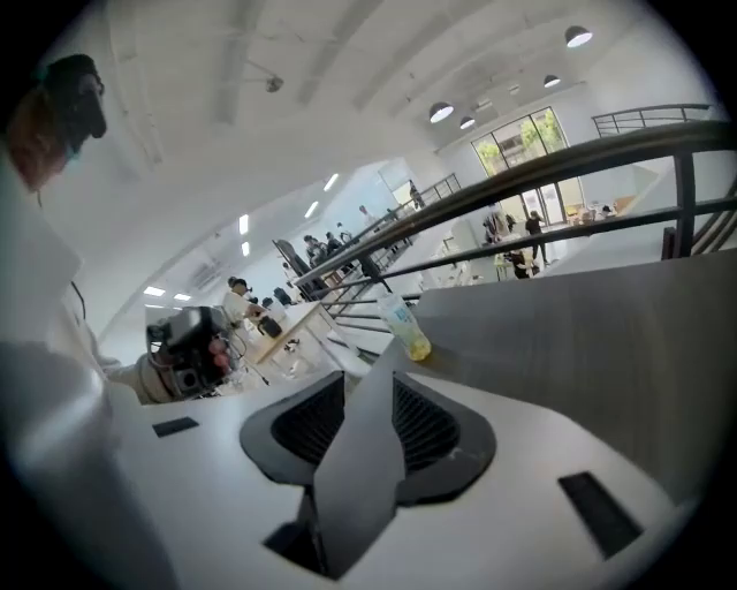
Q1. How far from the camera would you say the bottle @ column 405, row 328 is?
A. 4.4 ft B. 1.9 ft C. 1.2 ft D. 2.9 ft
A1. C

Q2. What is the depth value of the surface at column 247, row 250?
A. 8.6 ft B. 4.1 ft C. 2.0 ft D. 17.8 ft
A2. D

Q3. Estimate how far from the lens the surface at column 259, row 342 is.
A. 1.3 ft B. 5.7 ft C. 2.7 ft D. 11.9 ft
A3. B

